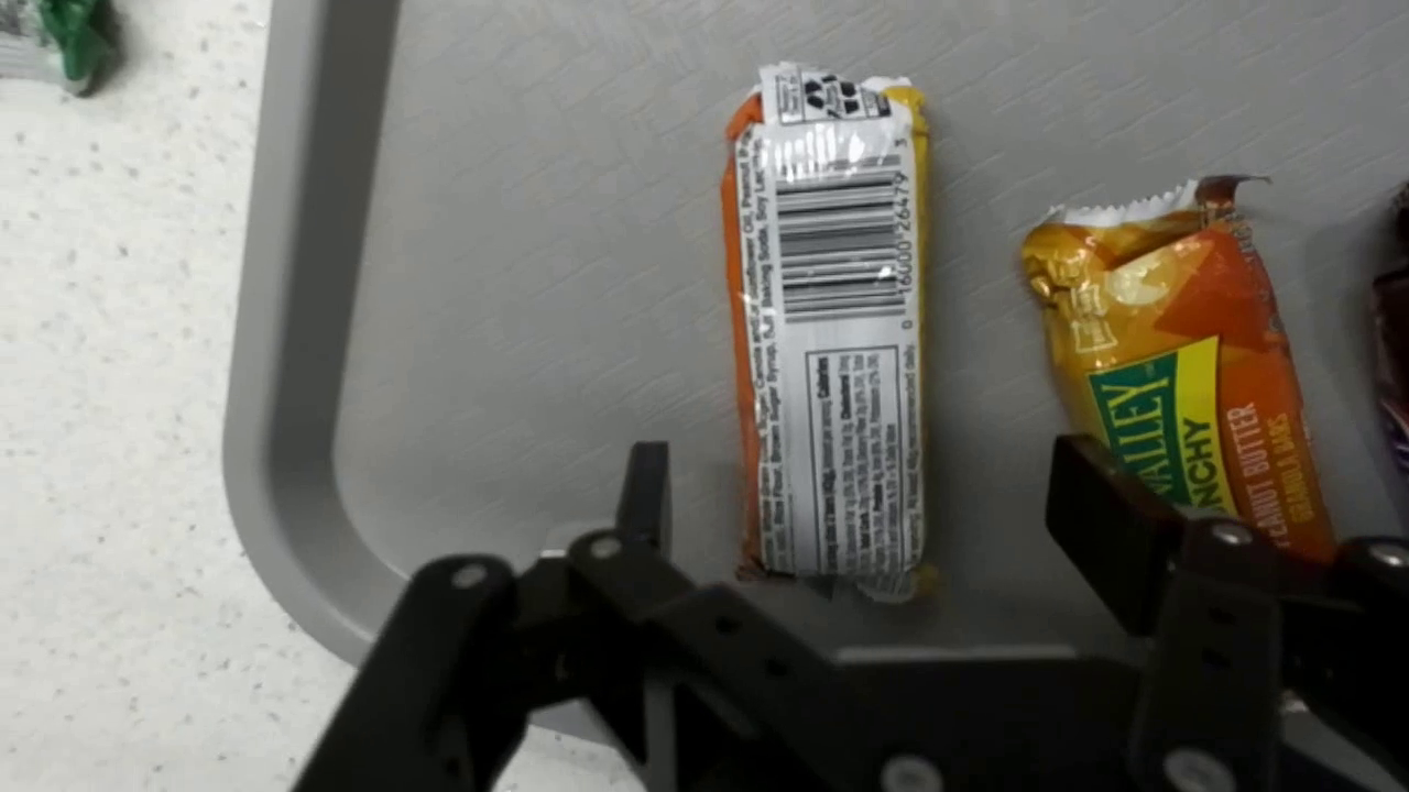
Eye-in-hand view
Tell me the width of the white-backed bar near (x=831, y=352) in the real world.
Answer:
In reality, the white-backed bar near (x=831, y=352) is 0.039 metres wide.
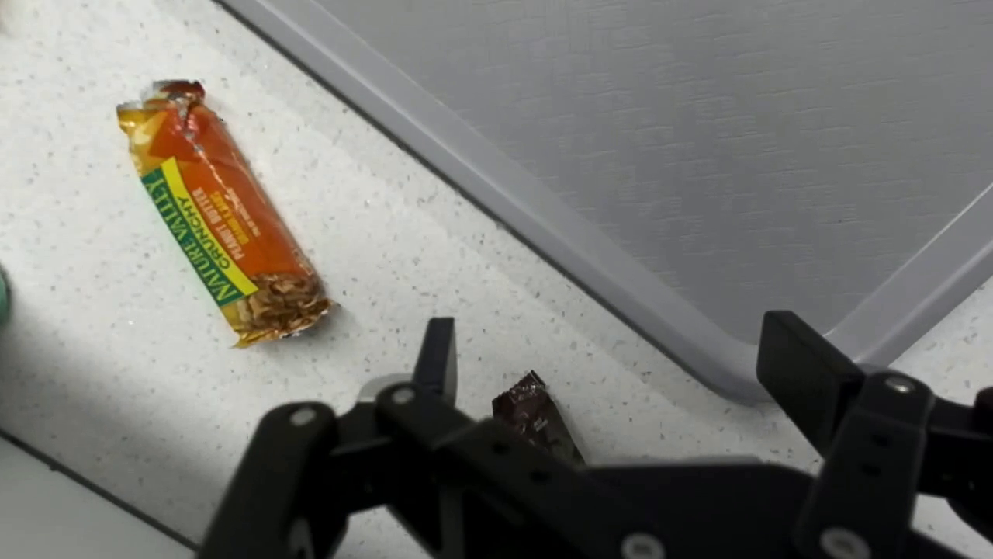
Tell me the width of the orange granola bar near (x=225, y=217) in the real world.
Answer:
In reality, the orange granola bar near (x=225, y=217) is 0.044 metres wide.
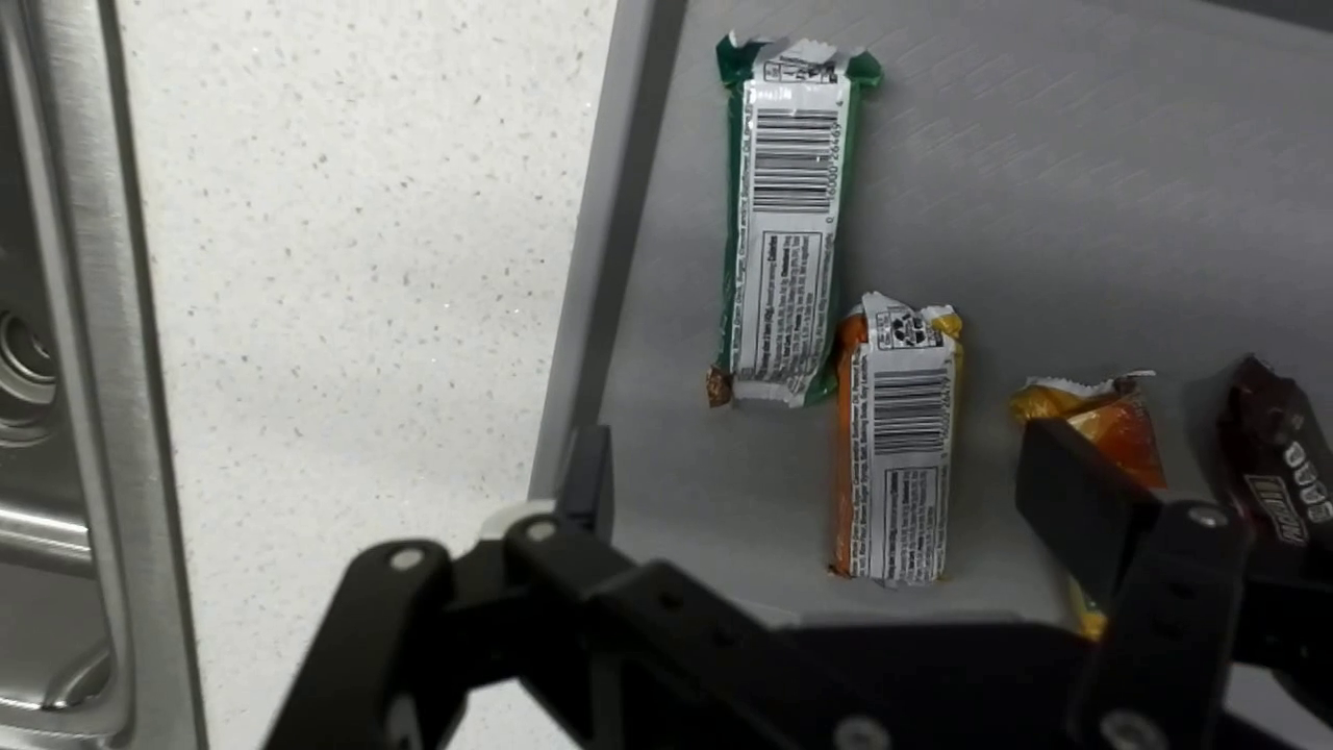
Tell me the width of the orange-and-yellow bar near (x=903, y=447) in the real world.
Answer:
In reality, the orange-and-yellow bar near (x=903, y=447) is 0.040 metres wide.
